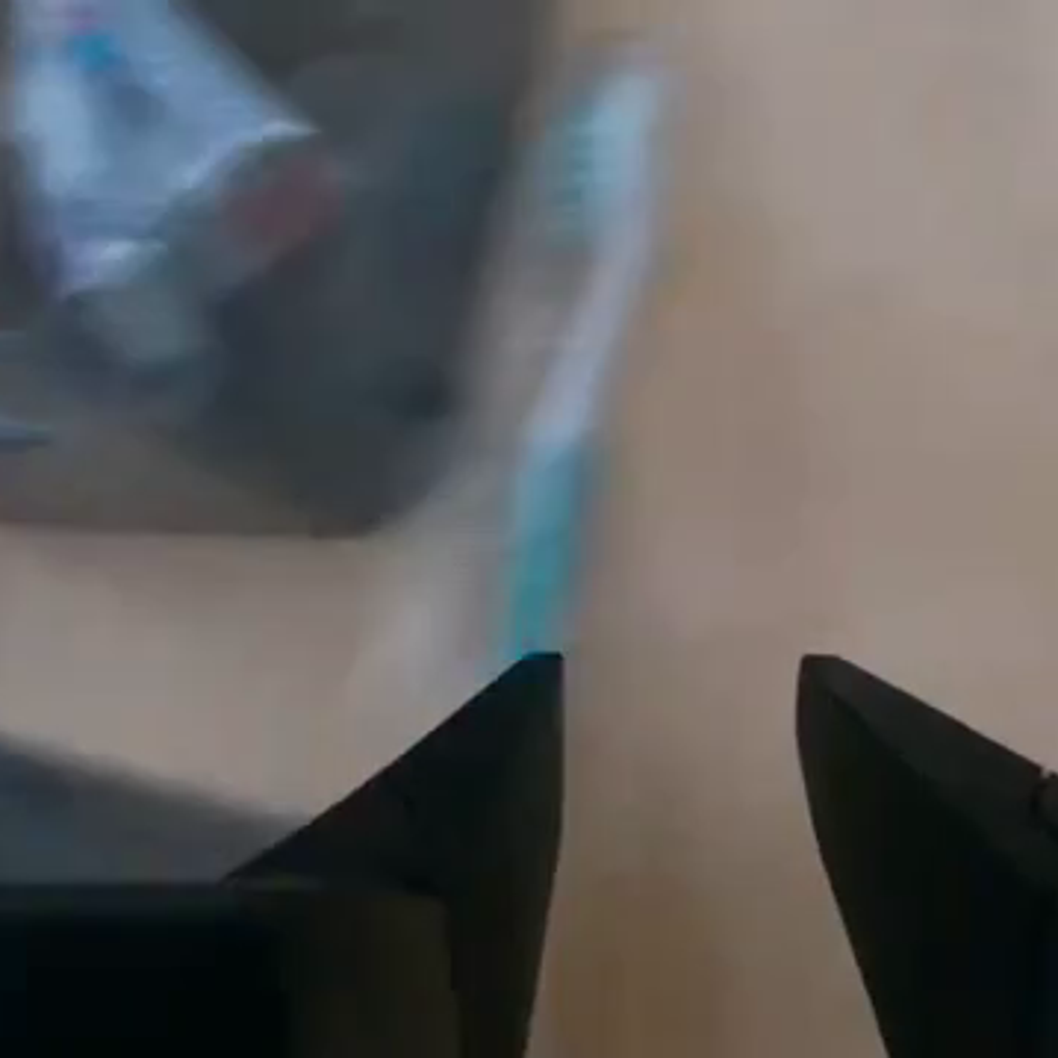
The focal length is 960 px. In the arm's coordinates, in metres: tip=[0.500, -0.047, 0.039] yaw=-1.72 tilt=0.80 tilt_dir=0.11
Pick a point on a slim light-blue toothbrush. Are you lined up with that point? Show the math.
Slim light-blue toothbrush: pixel (570, 387)
Where the gripper would land if lowered vertically: (729, 762)
Gap right in the picture: about -0.024 m
Gap up in the picture: about 0.064 m
Picture right, in the arm's axes = (cos(yaw), sin(yaw)) = (cos(-1.72), sin(-1.72)) = (-0.149, -0.989)
Picture up, in the arm's axes = (-sin(yaw), cos(yaw)) = (0.989, -0.149)
Move = gap right * picture right + gap up * picture up = -0.024 * (-0.149, -0.989) + 0.064 * (0.989, -0.149) = (0.067, 0.014) m
New position = tip + move = (0.500, -0.047) + (0.067, 0.014) = (0.567, -0.033) m
Length of the move = sqrt(0.067^2 + 0.014^2) = 0.068 m
Lined up (within 0.02 m)? 0.068 >= 0.02, so no
